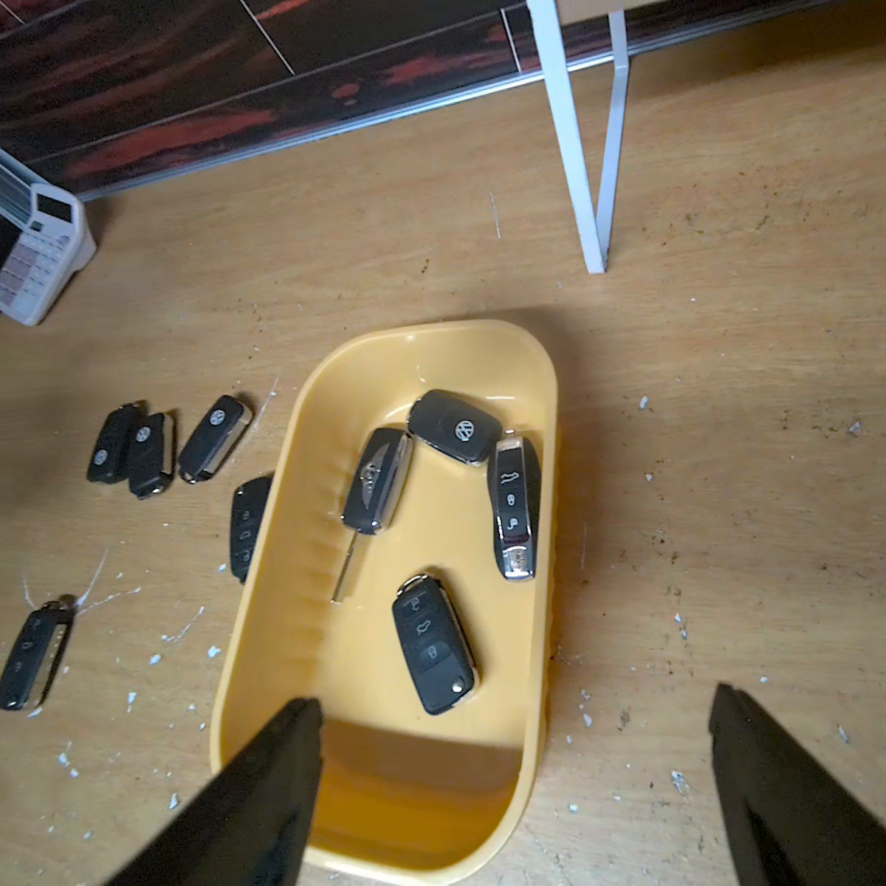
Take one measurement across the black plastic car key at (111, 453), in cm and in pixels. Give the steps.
Actual size: about 6.8 cm
Opposite edges: (103, 483), (127, 404)
Size in the image = sqrt((127 - 103)^2 + (483 - 404)^2) = 83 px
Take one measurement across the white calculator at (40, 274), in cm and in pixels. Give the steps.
Actual size: about 14.9 cm
Opposite edges: (21, 323), (72, 195)
Size in the image = sqrt((72 - 21)^2 + (323 - 195)^2) = 138 px
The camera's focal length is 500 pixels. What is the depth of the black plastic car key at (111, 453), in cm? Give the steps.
Depth = focal length * actual size / size in the image = 500 * 6.8 / 83 = 41.0 cm
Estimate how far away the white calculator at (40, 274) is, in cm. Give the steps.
Depth = focal length * actual size / size in the image = 500 * 14.9 / 138 = 54.0 cm
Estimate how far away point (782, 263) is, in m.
0.32
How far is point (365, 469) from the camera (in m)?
0.33
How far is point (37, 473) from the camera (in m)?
0.47
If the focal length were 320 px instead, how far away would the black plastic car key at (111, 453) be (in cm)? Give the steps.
Depth = focal length * actual size / size in the image = 320 * 6.8 / 83 = 26.2 cm
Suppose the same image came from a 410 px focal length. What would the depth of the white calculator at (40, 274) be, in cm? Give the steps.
Depth = focal length * actual size / size in the image = 410 * 14.9 / 138 = 44.3 cm
